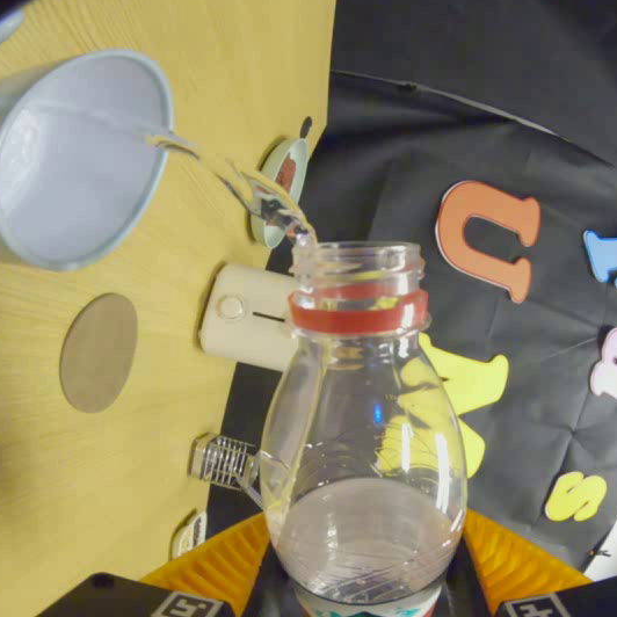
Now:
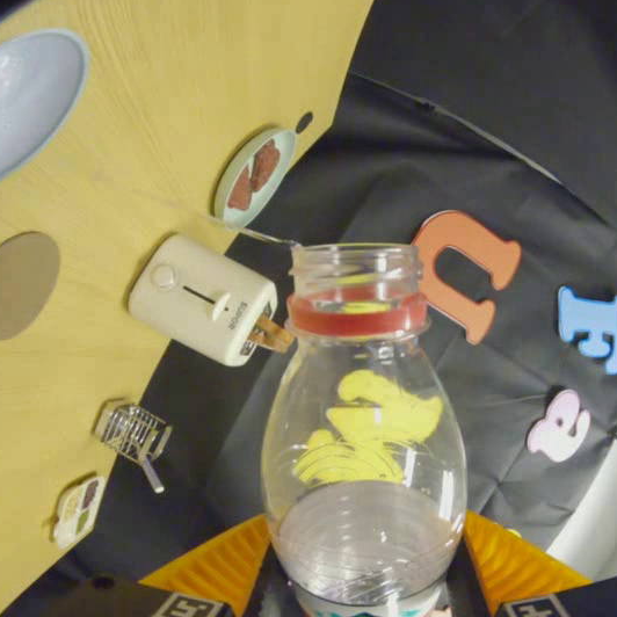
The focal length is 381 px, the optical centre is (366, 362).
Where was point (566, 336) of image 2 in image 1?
[602, 277]
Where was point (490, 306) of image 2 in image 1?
[524, 264]
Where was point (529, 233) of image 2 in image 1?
[542, 187]
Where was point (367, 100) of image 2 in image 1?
[354, 93]
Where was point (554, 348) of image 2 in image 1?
[594, 290]
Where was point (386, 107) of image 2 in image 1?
[374, 96]
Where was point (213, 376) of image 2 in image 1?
hidden
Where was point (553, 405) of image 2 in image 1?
[606, 345]
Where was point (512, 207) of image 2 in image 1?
[518, 166]
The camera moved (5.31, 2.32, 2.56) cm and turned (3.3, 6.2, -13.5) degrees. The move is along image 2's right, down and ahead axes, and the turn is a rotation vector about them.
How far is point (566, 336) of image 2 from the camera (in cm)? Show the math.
Match in image 1: (602, 277)
Lens distortion: too large to triangulate
Depth by eye ≈ 115.1 cm
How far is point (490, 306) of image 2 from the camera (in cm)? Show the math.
Match in image 1: (524, 264)
Lens distortion: too large to triangulate
Depth by eye ≈ 100.5 cm
